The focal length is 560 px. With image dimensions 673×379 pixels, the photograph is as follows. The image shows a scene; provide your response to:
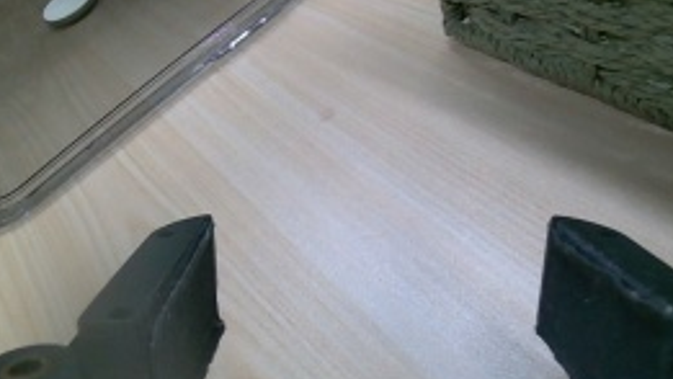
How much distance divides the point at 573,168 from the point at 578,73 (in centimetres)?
3.0

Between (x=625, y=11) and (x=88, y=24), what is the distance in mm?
287

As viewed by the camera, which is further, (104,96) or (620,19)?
(104,96)

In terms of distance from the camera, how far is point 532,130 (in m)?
0.168

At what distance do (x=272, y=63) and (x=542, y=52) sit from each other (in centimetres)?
11.2

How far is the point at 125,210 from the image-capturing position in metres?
0.213

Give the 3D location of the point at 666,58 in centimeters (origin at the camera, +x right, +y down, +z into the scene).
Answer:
(8.0, -3.2, 13.8)

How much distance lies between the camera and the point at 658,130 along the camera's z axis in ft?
0.500

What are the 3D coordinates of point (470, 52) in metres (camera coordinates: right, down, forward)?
(0.047, -0.048, 0.199)

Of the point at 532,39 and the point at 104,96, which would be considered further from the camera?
the point at 104,96

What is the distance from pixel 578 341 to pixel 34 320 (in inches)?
7.12

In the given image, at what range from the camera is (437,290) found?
0.146 metres

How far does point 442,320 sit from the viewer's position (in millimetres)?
141

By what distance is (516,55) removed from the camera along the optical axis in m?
0.181

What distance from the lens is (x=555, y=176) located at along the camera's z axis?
155 mm

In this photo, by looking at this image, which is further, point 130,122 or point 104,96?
point 104,96

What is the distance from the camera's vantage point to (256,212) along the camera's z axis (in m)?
0.187
